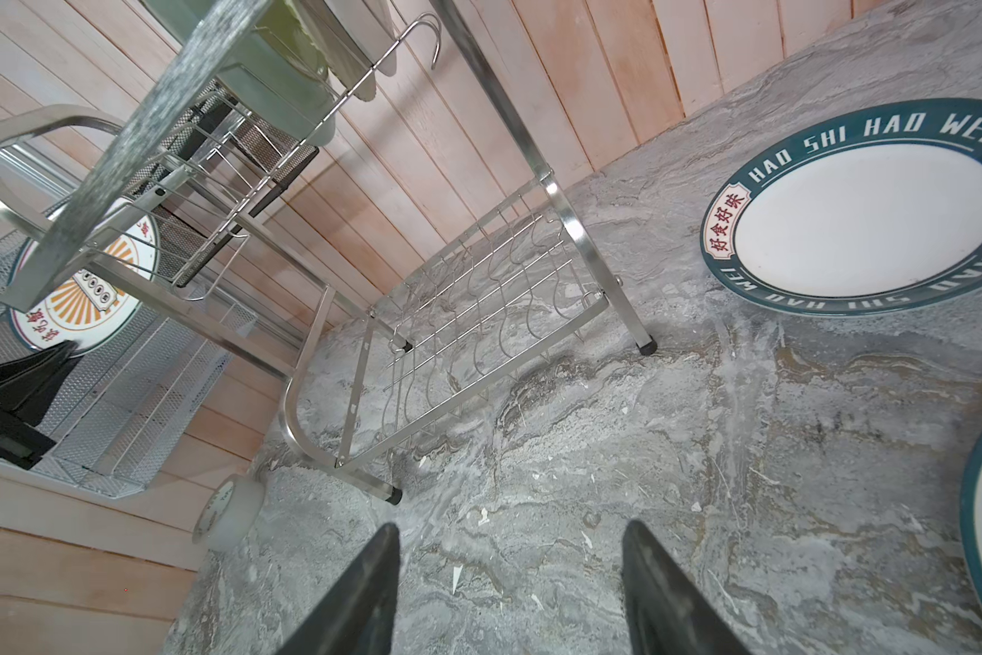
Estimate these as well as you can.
Prompt: Tell me if the tool tip is pointed at the dish rack at (519,282) with no more than 4 centimeters of miss.
Response: No

Prompt: From the tips of the fingers, how far is it to the lettered-rim plate at (846,154)?
Response: ~40.8 centimeters

Prompt: 89 centimeters forward along the gripper axis — would that still leave it short of the dish rack at (519,282)?
Response: No

